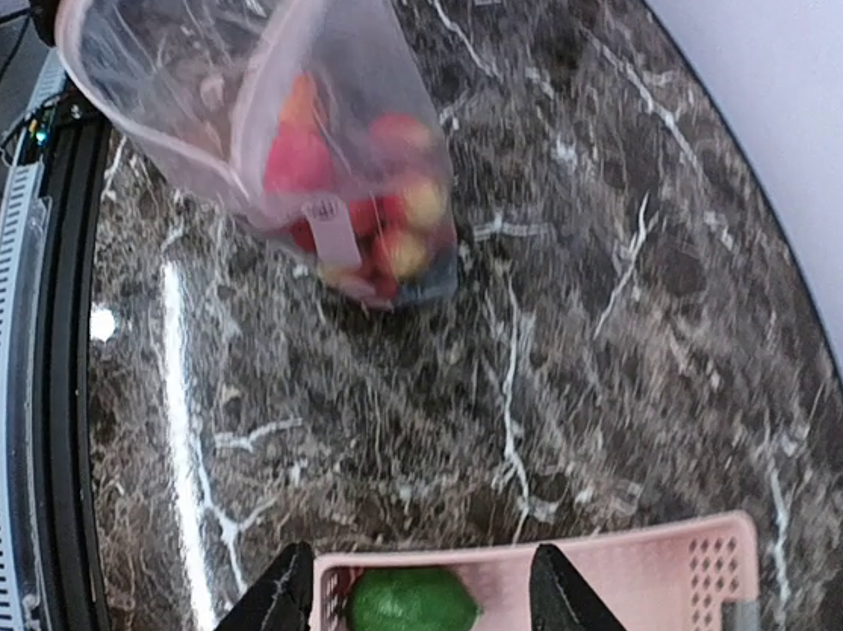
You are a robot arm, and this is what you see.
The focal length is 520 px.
Between the green fruit at (406, 612) and the bag at (244, 127), the end-of-arm tool is nearest to the bag.
